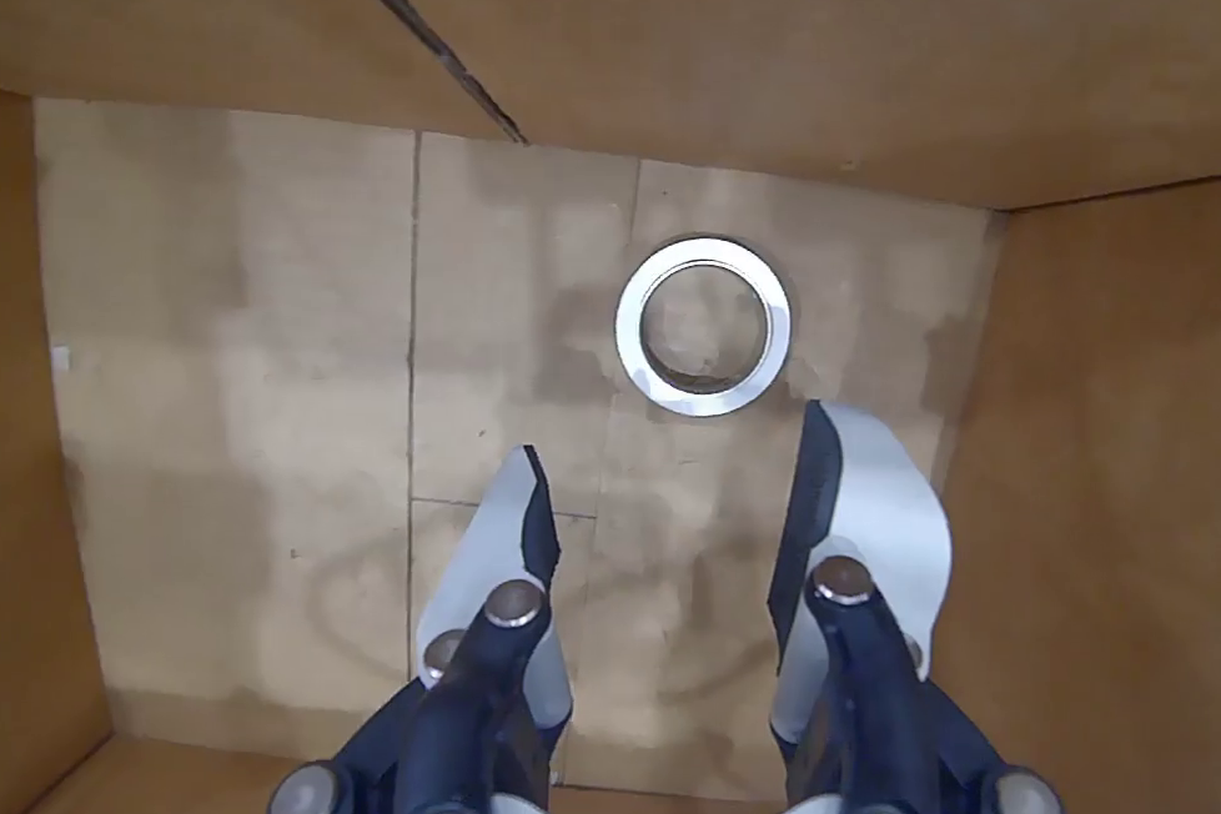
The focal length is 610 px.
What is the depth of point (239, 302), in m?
0.186
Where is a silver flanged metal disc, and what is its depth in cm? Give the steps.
Position in the image: (686, 255)
Edges: (703, 236), (703, 416)
Apparent size = 416 - 236 = 180 px
Physical size ≈ 5.5 cm
Distance from the camera = focal length × physical size / apparent size = 610 × 5.5 / 180 = 18.6 cm
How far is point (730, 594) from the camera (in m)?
0.216
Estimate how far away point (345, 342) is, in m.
0.191
